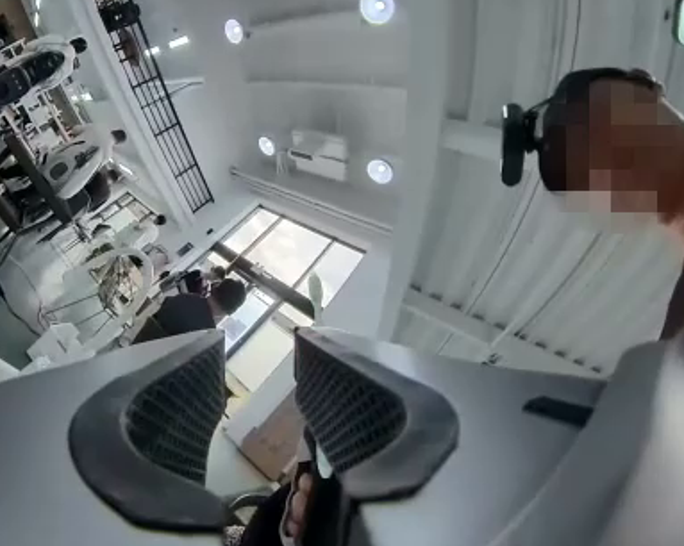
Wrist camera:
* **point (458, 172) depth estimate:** 1.8 m
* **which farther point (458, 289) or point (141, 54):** Point (141, 54)
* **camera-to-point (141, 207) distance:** 6.0 m
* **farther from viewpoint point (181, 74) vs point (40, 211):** Point (181, 74)
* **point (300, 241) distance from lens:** 6.2 m
